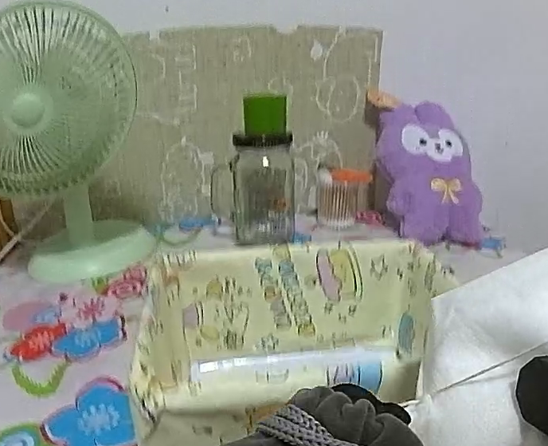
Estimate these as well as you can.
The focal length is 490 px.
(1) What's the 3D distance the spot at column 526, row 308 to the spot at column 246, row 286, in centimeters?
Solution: About 24.1 cm, straight-line.
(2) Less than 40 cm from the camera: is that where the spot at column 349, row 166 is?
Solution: No
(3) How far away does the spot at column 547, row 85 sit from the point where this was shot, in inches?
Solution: I'd say 28.6 in.
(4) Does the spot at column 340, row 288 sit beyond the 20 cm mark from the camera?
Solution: Yes
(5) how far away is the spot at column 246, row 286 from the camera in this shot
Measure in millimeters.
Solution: Around 347 mm.
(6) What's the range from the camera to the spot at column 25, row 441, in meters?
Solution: Depth: 0.294 m.
